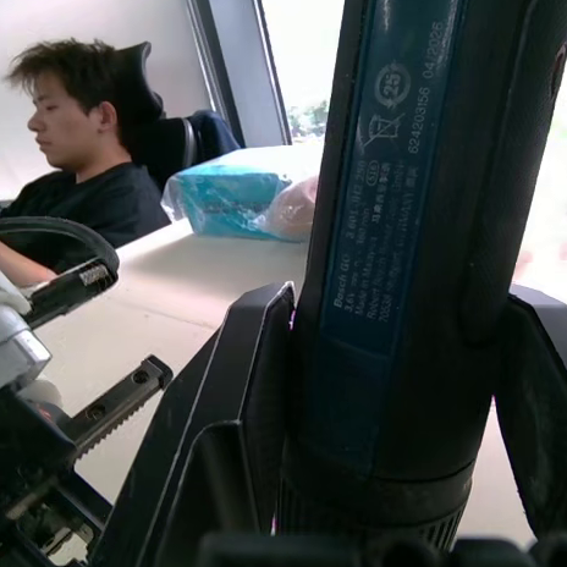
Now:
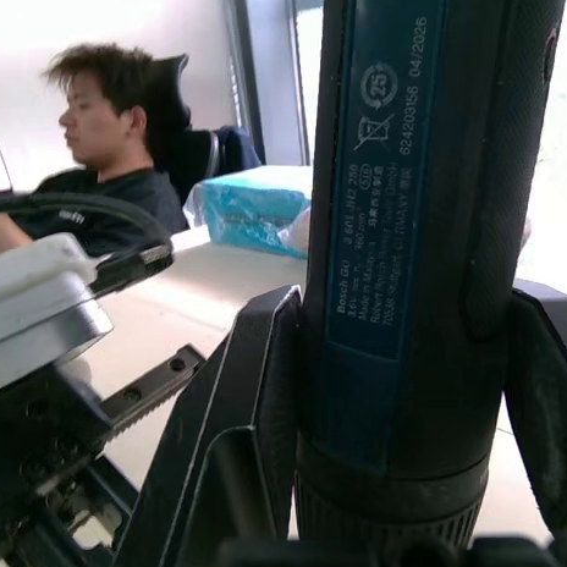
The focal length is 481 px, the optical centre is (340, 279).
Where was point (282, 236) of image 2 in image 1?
[260, 222]
